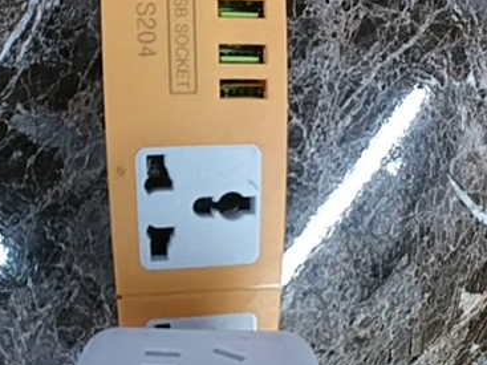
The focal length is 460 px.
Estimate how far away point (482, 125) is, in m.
0.158
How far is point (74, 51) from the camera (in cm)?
13.5
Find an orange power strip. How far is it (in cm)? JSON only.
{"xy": [195, 47], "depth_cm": 11.0}
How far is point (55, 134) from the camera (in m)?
0.143
